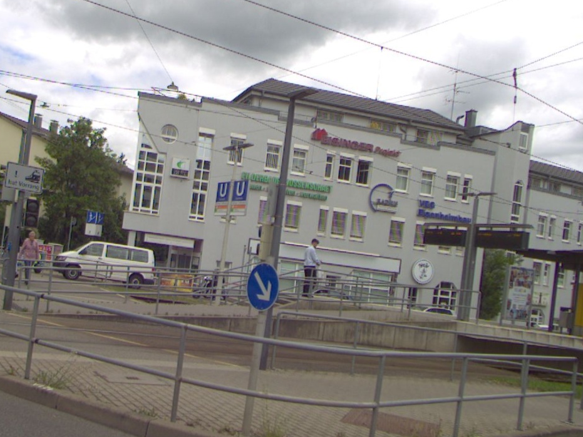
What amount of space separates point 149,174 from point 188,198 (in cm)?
256

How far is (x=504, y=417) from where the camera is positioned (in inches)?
343

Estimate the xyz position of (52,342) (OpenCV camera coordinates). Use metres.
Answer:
(-3.60, 1.80, 8.82)

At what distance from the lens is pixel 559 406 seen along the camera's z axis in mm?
10870

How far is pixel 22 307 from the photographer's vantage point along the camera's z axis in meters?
12.2

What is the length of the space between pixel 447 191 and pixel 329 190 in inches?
325

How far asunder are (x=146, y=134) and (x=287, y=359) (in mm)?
25354

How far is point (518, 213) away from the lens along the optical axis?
146 feet

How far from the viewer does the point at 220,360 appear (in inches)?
390

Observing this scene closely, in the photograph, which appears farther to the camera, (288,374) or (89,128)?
(89,128)

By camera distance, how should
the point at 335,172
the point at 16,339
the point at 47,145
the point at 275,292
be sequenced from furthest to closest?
1. the point at 47,145
2. the point at 335,172
3. the point at 16,339
4. the point at 275,292

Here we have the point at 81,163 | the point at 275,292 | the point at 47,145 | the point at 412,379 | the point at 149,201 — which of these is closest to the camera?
the point at 275,292

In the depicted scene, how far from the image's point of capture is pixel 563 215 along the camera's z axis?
49.4 meters

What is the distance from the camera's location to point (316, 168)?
1497 inches

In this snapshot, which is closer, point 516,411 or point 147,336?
point 516,411

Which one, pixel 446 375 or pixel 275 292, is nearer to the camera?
pixel 275 292

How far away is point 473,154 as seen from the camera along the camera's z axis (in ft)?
138

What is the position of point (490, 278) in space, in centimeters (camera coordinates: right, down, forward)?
(1242, 375, 4182)

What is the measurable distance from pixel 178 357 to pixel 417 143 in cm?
3323

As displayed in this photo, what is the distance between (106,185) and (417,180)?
22.0 m

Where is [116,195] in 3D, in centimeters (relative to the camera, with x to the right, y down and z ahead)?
(-1561, -202, 5378)

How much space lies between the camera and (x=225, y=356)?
34.3ft

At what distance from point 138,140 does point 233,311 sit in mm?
21253
